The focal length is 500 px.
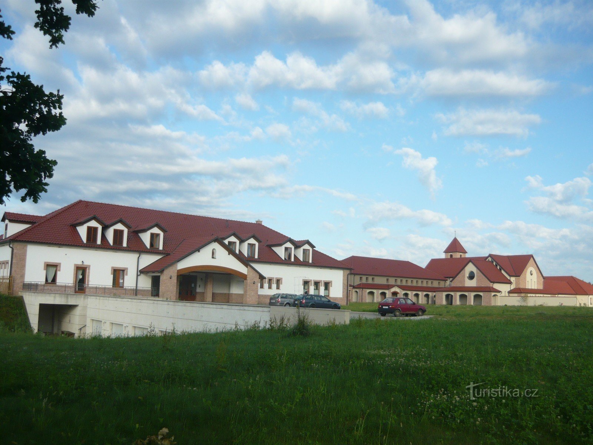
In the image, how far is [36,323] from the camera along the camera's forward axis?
3475cm

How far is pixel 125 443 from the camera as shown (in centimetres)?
687

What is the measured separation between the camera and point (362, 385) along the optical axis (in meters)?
10.3

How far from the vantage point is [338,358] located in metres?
12.8

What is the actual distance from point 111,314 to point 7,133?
2757 centimetres

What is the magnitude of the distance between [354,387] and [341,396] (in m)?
0.70

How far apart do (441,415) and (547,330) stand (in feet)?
41.9

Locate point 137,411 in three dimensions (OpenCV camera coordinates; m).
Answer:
(-2.58, 3.06, 8.15)

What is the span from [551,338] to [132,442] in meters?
14.6

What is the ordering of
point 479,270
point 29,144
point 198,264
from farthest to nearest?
1. point 479,270
2. point 198,264
3. point 29,144

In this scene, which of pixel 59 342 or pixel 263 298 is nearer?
pixel 59 342

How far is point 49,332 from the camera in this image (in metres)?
39.0

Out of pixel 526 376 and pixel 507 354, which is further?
pixel 507 354

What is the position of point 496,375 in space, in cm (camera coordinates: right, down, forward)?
(409, 313, 1027)

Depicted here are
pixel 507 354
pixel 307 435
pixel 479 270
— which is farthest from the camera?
pixel 479 270

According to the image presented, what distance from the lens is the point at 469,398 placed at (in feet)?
30.5

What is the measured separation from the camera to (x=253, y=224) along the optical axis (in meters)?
57.4

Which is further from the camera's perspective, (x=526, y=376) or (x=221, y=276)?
(x=221, y=276)

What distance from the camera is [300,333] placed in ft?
60.1

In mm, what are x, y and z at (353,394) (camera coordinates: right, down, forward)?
(1095, 3285, 9625)

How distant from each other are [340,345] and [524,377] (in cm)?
596

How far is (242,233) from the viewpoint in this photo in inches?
2140

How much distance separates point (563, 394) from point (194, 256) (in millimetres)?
36407
